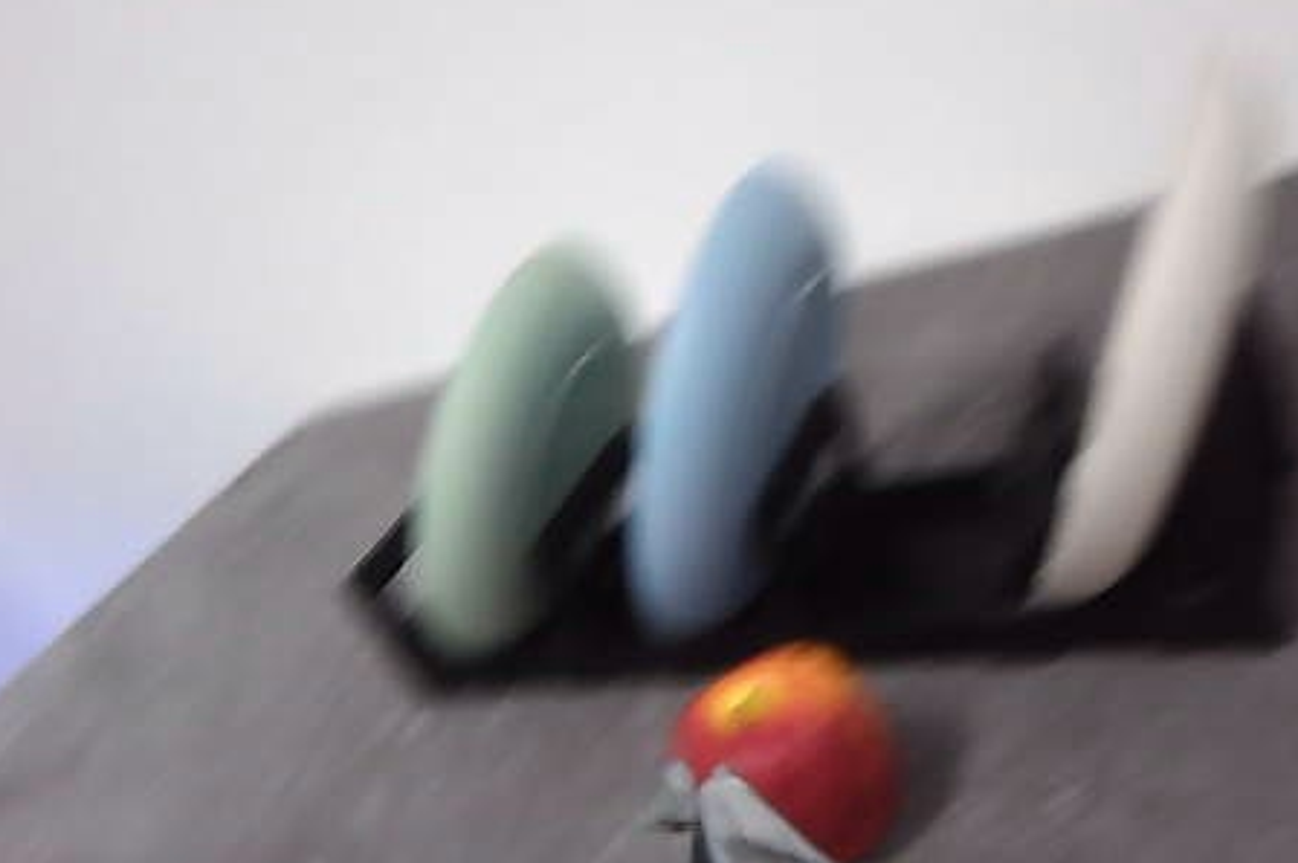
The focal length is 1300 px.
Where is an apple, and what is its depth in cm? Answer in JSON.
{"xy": [789, 745], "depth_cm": 40.9}
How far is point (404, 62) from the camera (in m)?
0.895
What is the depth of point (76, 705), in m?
0.839
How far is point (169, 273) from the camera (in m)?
1.090
